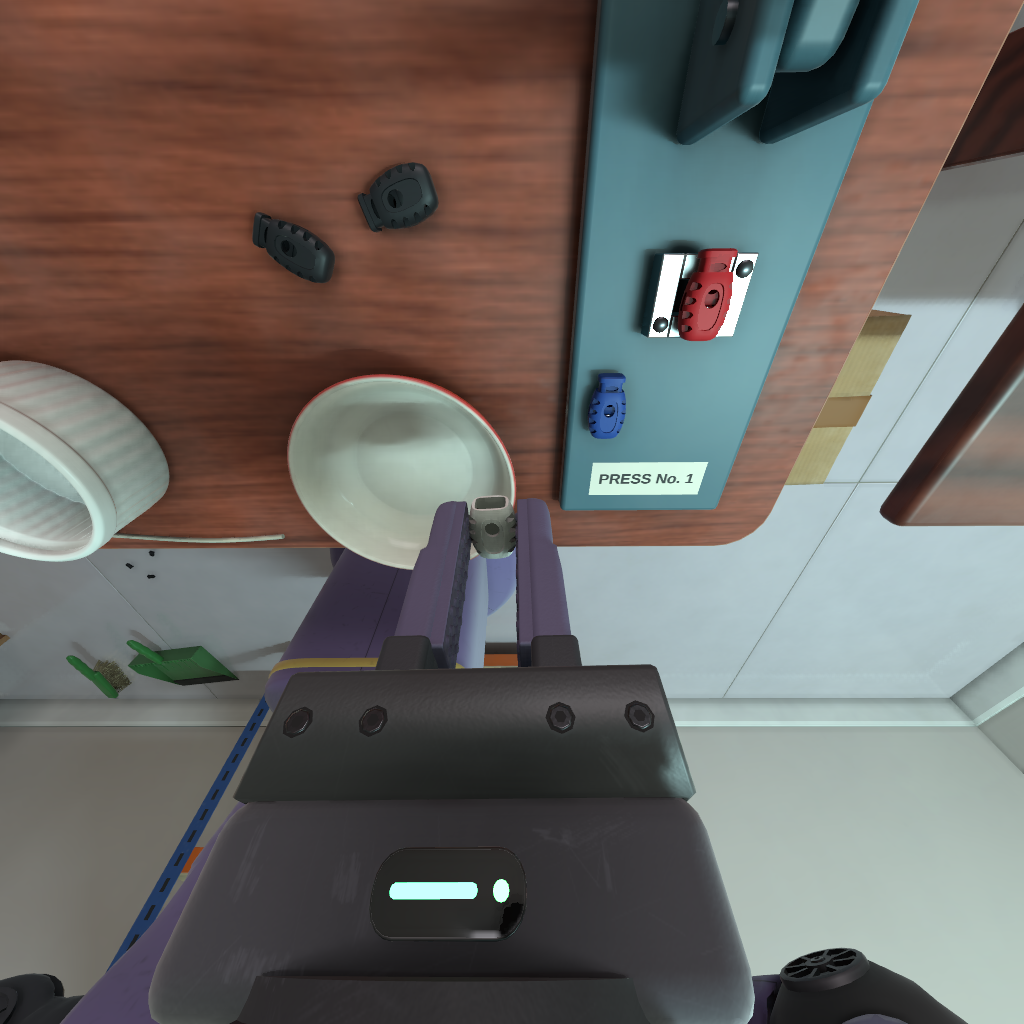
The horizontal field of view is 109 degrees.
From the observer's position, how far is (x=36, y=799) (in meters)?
1.189

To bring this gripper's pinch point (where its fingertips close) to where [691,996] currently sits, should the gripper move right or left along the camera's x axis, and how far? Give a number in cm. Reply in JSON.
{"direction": "right", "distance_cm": 2.5}

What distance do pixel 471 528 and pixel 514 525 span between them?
1.5cm

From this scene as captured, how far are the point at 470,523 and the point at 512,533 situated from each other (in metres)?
0.015

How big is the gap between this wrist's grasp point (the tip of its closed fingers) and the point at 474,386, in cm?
8.1

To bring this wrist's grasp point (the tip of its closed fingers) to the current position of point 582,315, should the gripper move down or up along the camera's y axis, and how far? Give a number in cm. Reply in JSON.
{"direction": "up", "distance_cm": 8.4}

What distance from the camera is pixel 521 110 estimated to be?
0.124m

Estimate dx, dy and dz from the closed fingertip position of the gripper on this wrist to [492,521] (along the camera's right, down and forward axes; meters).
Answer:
(0.000, 0.001, -0.011)

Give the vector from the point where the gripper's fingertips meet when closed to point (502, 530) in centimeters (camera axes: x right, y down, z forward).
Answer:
(0.3, 0.4, -0.8)

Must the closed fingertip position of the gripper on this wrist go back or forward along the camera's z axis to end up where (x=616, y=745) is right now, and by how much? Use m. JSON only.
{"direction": "back", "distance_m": 0.074}

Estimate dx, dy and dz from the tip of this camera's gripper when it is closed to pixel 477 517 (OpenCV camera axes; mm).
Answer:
(-5, 0, -12)

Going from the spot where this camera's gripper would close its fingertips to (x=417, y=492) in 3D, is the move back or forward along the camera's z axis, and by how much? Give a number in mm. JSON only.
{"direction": "forward", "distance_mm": 75}

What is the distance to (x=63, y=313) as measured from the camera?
0.161 m

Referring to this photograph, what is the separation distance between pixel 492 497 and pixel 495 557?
2.2 centimetres

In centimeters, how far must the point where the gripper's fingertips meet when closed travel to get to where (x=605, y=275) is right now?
10.5

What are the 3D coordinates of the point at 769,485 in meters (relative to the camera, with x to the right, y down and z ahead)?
(0.150, -0.015, 0.211)

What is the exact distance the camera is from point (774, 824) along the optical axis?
44.06 inches

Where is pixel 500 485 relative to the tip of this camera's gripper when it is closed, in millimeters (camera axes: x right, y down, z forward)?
(0, -16, 62)

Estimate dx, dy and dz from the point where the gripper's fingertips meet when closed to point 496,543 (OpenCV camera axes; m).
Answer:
(0.001, 0.009, -0.005)

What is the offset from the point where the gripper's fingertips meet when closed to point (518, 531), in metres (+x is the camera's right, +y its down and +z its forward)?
(0.009, 0.004, -0.019)
